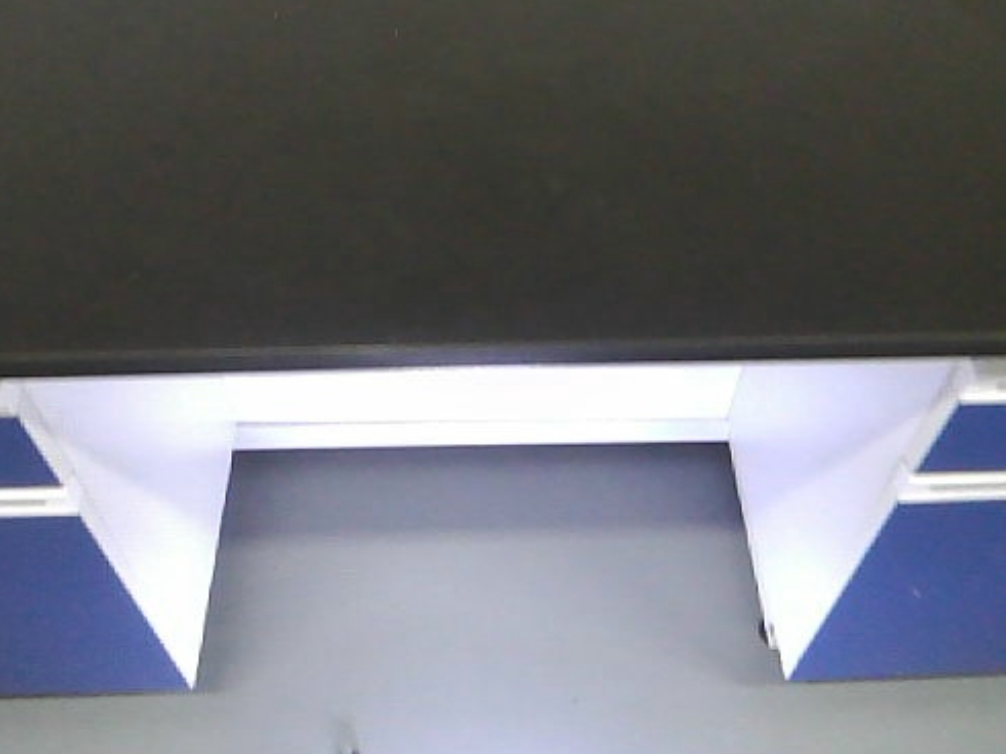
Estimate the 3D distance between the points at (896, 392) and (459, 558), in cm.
70.4
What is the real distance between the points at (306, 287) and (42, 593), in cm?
53.6
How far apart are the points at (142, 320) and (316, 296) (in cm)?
11.3
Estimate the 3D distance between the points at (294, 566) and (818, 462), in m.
0.72
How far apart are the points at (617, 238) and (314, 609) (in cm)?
83.7
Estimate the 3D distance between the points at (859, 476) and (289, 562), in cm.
78.7
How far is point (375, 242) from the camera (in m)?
0.70
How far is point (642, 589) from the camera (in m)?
1.35
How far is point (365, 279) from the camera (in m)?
0.68
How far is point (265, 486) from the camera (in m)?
1.45
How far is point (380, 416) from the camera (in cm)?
140.2
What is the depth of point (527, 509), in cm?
142.2
